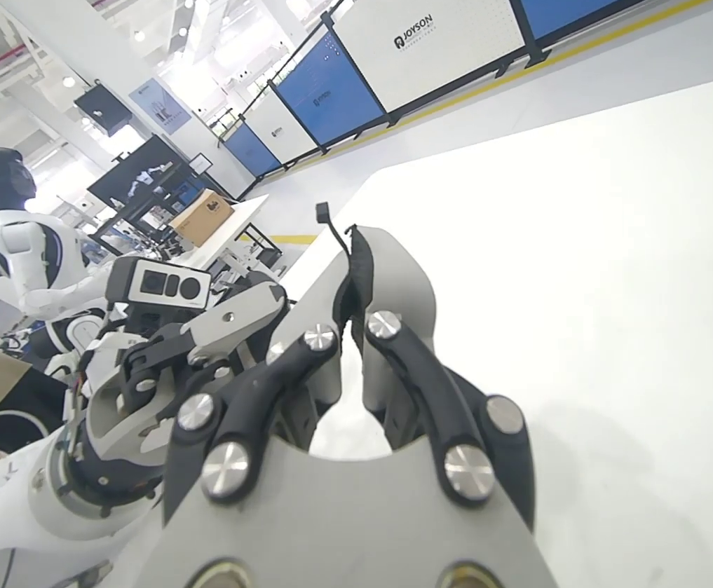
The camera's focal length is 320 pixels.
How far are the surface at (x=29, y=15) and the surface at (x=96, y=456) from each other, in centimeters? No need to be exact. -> Around 416 cm
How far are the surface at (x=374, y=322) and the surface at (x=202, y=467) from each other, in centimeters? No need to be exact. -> Around 5 cm
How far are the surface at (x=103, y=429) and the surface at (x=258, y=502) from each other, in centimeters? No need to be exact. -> Around 16 cm
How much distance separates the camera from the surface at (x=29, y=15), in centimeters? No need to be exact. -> Around 242 cm
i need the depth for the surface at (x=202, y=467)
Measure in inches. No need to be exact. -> Around 3 in
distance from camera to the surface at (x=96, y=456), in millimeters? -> Around 190 mm
